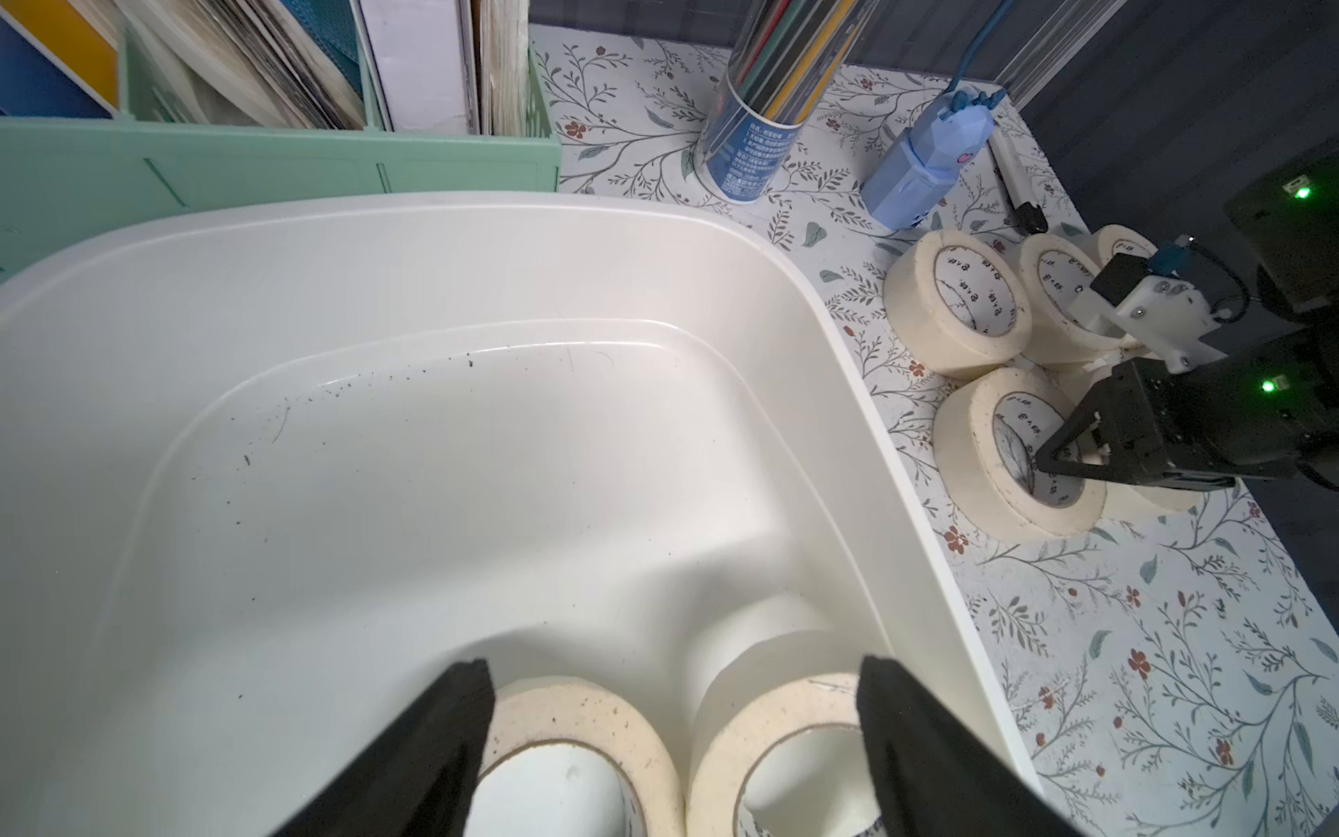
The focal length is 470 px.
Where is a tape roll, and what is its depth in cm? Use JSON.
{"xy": [955, 318], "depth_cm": 35.7}
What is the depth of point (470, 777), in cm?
8.7
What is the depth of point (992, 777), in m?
0.063
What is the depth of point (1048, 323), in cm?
39.4
